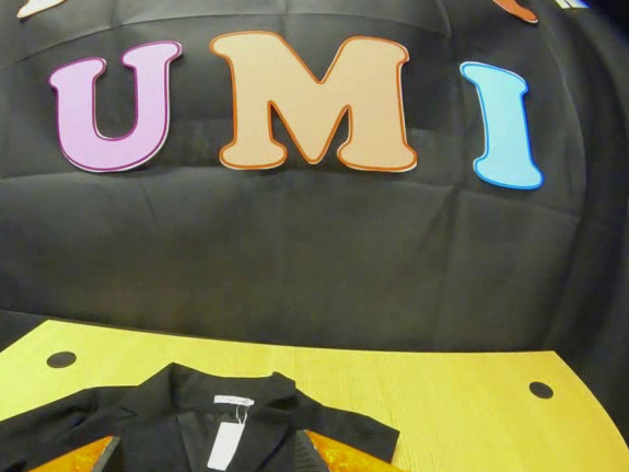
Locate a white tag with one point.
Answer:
(223, 445)

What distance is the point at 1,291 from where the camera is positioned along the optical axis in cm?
63.7

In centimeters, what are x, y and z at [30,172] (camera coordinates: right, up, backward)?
(-59.4, 20.6, -61.1)

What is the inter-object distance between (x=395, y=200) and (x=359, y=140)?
0.137 metres

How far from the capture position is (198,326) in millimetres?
679

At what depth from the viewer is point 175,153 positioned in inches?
24.96

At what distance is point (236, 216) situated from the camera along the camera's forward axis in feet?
2.158

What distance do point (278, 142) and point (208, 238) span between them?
242mm

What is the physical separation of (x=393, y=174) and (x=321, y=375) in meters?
0.420

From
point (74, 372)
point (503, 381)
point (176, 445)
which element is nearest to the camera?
point (176, 445)

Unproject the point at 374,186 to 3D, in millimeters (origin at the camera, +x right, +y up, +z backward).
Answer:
(115, 106, -663)

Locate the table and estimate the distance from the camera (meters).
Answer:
[469,417], 0.447 meters

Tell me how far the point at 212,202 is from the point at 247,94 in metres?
0.242

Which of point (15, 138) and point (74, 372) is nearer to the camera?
point (74, 372)

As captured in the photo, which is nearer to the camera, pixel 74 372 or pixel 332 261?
pixel 74 372

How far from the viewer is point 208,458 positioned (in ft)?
1.033

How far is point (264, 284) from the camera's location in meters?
0.676

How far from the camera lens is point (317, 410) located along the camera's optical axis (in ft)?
1.335

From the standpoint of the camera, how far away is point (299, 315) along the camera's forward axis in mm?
687

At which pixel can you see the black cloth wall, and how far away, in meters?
(272, 264), 0.671 meters
